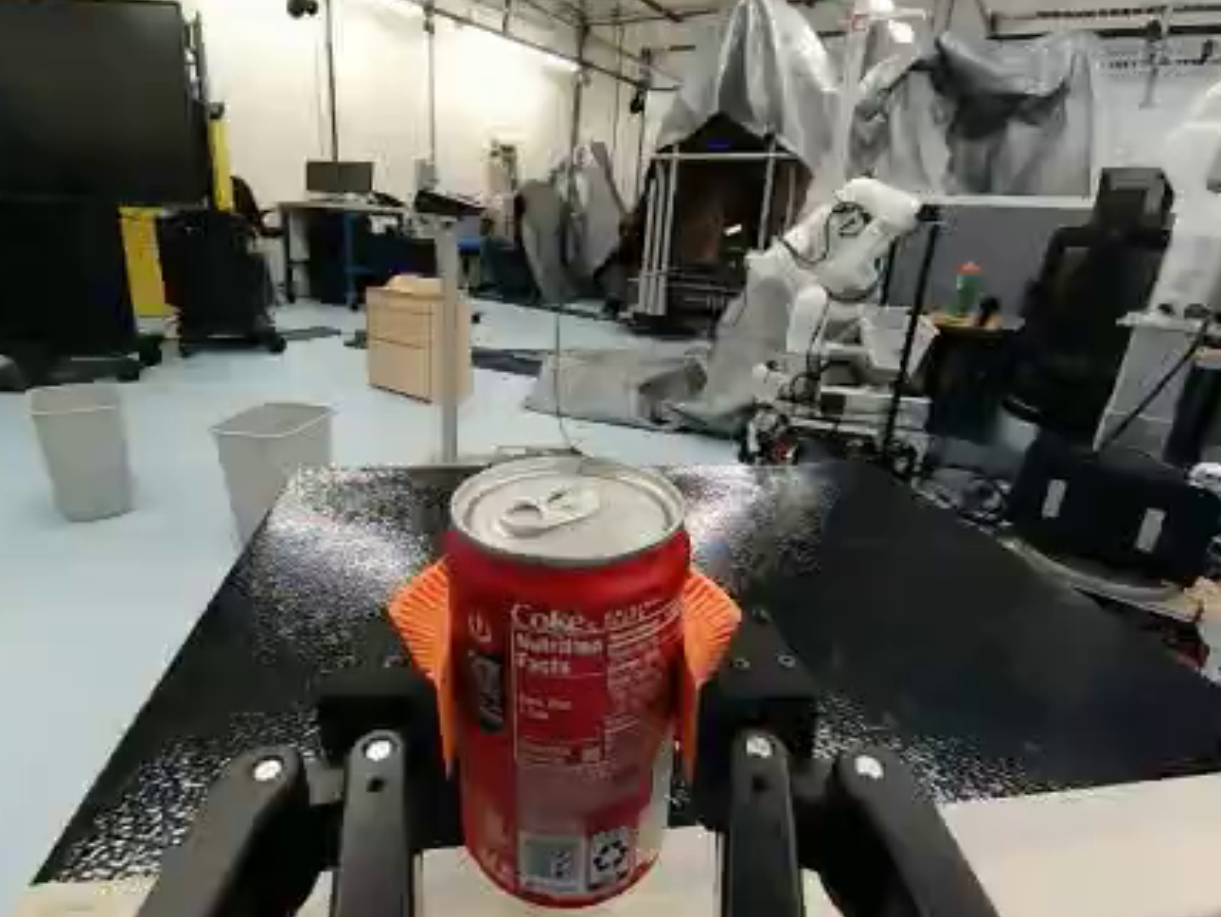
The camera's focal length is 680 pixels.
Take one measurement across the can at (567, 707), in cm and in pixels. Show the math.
True size ≈ 10.9 cm
Edge pixels: (567, 458), (567, 904)
Size in the image = 904 - 458 = 446 px
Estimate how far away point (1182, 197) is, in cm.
146.0
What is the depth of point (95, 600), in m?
1.791
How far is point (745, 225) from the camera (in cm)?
516.0
